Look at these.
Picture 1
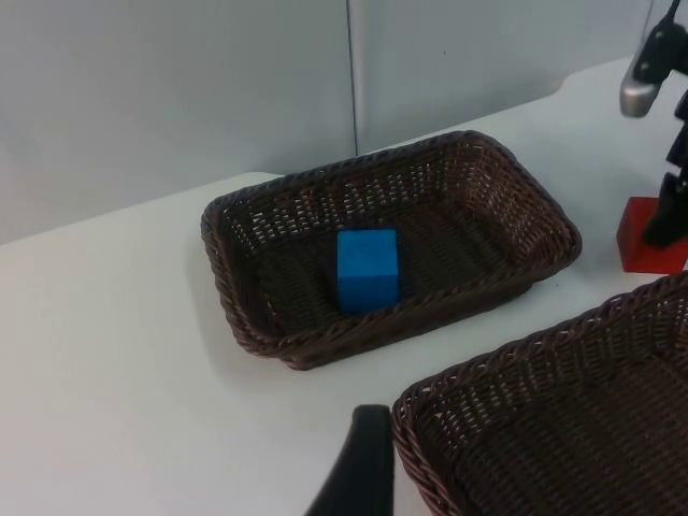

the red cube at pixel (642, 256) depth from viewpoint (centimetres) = 58.6
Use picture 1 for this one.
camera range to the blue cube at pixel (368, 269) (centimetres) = 52.8
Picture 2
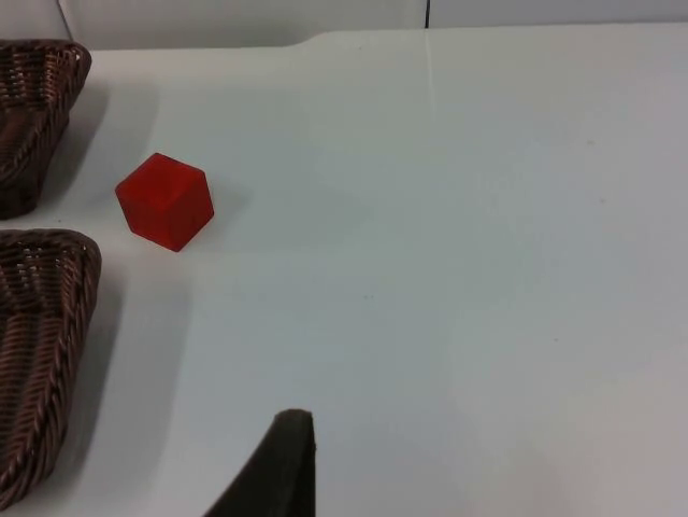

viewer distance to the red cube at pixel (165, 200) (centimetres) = 49.6
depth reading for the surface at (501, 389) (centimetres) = 43.6
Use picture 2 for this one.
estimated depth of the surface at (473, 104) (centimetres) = 63.8
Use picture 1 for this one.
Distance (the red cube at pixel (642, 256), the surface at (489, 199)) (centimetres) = 14.4
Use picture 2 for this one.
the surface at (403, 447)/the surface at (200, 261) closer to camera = surface at (403, 447)
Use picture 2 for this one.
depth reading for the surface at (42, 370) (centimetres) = 44.5
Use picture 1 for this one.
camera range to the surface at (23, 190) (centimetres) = 64.2
